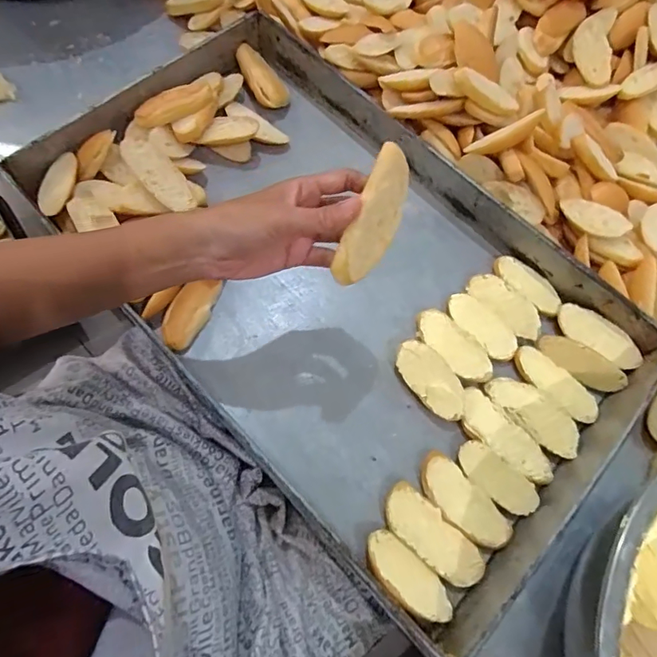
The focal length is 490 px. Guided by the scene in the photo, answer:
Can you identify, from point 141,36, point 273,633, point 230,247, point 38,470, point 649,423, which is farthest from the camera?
point 141,36

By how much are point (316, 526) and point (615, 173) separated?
0.550m

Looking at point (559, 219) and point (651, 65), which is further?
point (651, 65)

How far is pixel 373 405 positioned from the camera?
49.7 centimetres

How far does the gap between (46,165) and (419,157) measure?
1.349ft

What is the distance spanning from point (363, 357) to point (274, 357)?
0.092m

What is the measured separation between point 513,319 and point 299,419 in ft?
0.819

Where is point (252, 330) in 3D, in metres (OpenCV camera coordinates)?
(-0.080, 0.000, 0.511)

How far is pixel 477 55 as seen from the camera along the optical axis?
571 mm

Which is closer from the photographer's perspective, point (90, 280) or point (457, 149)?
point (90, 280)

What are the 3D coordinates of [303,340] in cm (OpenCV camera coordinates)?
(-2.7, 1.0, 51.5)

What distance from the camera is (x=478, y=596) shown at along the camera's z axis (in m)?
0.434

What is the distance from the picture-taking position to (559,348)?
1.676ft

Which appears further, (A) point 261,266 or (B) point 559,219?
(B) point 559,219

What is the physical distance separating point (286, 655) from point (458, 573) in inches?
6.26

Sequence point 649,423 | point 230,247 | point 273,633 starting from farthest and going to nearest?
point 649,423
point 273,633
point 230,247

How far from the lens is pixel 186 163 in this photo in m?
0.545

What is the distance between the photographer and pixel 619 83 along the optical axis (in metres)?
0.635

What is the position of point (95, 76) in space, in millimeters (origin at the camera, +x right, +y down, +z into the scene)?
(-306, -331, 606)

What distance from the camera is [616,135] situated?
0.615m

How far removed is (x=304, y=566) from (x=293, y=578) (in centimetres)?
1.9

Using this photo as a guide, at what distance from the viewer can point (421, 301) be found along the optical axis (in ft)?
1.770

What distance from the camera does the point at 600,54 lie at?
624mm
